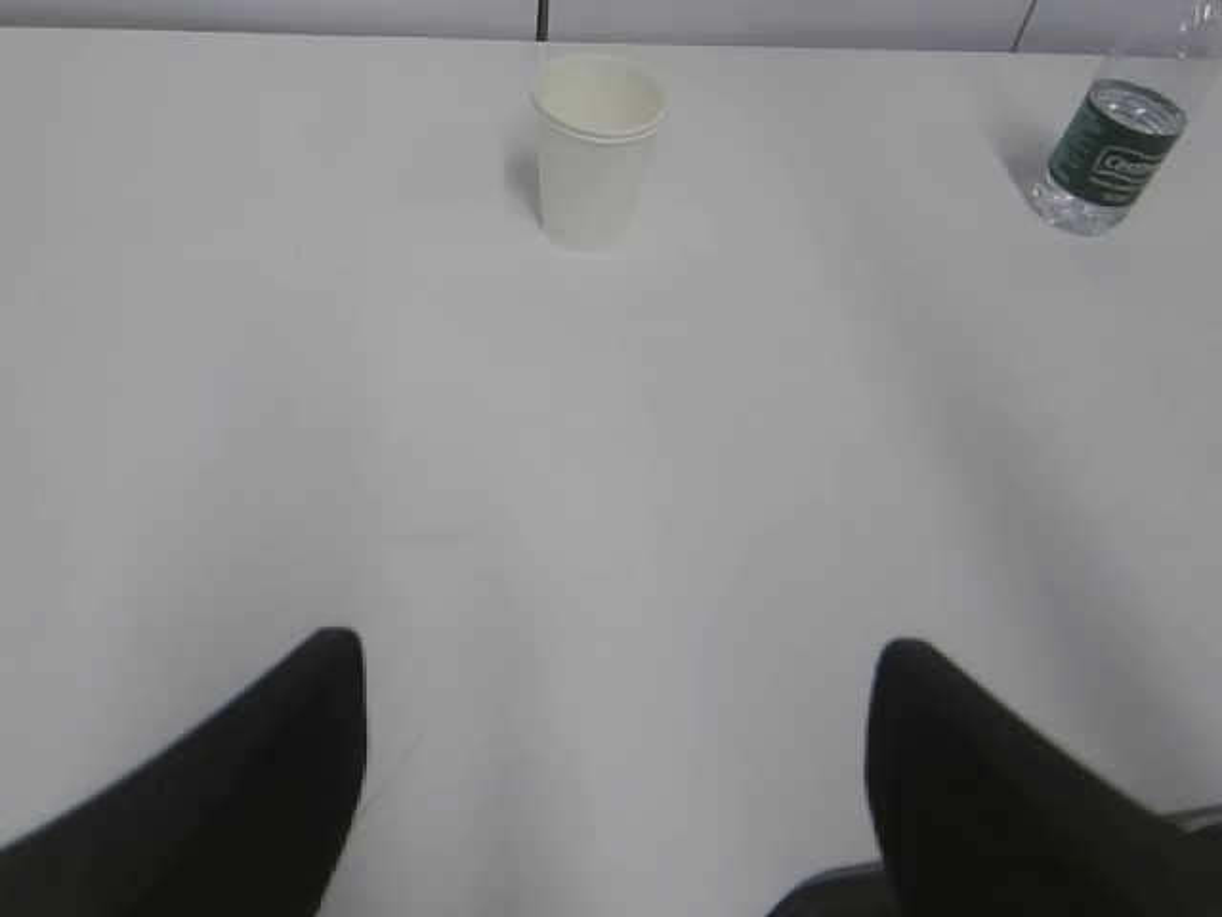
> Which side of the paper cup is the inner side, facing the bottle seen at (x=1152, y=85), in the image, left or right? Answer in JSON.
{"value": "right"}
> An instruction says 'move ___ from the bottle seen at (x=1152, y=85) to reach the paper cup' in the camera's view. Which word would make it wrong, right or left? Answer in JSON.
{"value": "right"}
